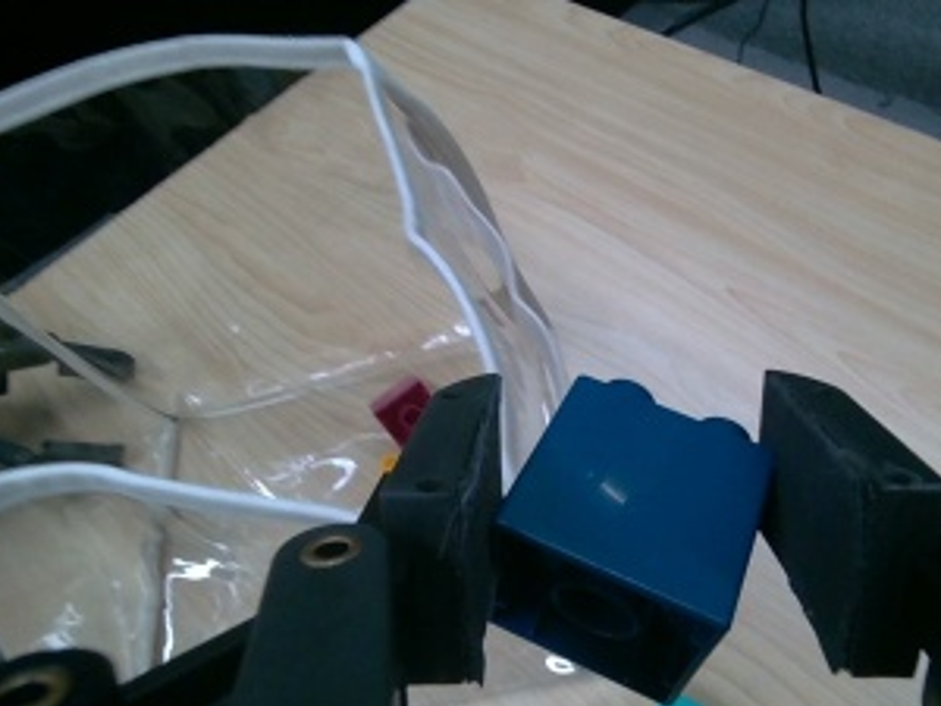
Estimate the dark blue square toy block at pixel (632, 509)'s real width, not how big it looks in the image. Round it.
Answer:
Around 3 centimeters, I'd say.
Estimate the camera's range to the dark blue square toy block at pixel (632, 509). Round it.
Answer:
Its depth is about 9 centimeters.
